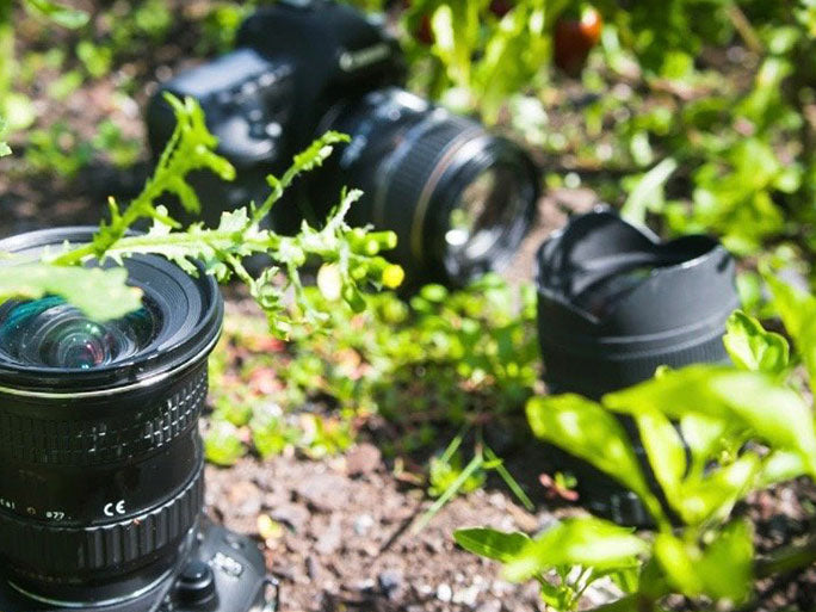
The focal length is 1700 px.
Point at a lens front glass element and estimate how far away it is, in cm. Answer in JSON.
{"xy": [69, 334], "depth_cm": 54.1}
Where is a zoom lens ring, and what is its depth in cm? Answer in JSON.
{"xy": [81, 432], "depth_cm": 50.7}
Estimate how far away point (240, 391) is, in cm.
79.7
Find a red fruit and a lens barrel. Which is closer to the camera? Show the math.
Red fruit: at (576, 39), depth: about 89.2 cm
Lens barrel: at (86, 428), depth: about 50.6 cm
Comparison: 50.6 < 89.2
Answer: lens barrel
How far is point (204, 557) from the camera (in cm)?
60.1
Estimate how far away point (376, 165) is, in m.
0.831
